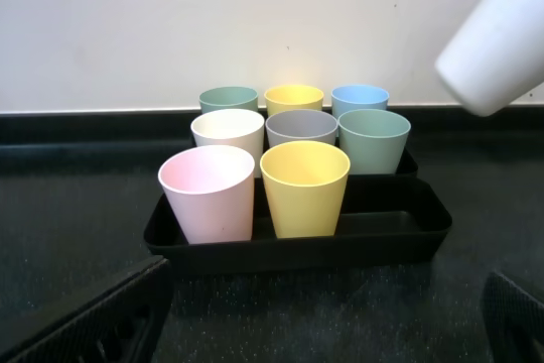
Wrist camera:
the pink cup at x=207, y=179 ahead of fingertips along the gripper's pointing direction ... 19.3cm
left or right from the jaws to the black tray at x=394, y=223 ... Right
fingertip-to-yellow cup at x=304, y=165 lateral offset ... 1.9cm to the left
the green cup at x=370, y=121 left/right from fingers ... 5.2cm to the right
